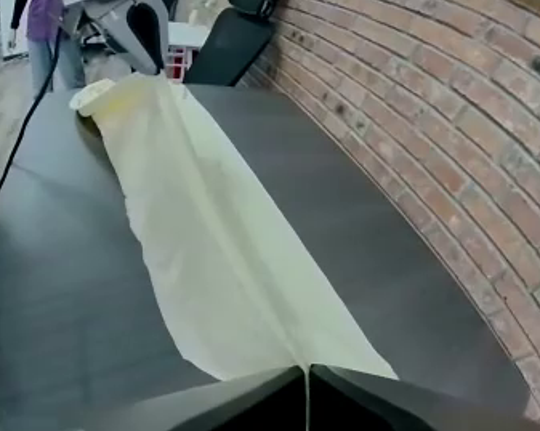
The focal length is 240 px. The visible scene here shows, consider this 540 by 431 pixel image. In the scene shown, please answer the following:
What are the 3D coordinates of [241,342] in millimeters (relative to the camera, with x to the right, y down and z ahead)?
(-37, 146, 260)

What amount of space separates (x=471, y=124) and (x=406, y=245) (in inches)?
11.62

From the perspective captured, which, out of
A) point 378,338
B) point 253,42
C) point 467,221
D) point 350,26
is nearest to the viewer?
point 378,338

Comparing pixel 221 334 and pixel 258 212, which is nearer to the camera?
pixel 221 334

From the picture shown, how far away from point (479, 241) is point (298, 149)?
47.9cm

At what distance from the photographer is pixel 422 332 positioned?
1.055ft

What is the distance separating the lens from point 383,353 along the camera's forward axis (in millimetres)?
285

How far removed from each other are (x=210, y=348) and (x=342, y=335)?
0.562 feet

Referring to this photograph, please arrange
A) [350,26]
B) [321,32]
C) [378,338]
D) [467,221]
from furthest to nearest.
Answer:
1. [321,32]
2. [350,26]
3. [467,221]
4. [378,338]

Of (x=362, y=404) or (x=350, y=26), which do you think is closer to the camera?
(x=362, y=404)

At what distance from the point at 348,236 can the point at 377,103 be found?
39.0cm

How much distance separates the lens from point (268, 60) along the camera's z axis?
100.5 cm

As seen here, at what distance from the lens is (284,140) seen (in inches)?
25.07

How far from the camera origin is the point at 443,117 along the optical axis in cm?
43.2

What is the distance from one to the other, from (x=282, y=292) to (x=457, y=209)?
41.7 centimetres

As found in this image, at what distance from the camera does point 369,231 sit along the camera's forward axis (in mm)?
467

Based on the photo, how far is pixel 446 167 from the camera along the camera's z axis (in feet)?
1.44

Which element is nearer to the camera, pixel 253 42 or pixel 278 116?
pixel 278 116

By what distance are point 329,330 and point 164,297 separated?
21.6 centimetres

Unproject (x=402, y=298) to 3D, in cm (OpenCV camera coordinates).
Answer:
(23.0, 14.3, 36.3)

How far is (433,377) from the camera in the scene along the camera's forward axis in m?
0.27

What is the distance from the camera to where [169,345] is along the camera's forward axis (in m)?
0.24

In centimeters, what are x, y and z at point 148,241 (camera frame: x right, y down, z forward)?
(-17.0, 3.2, 32.6)
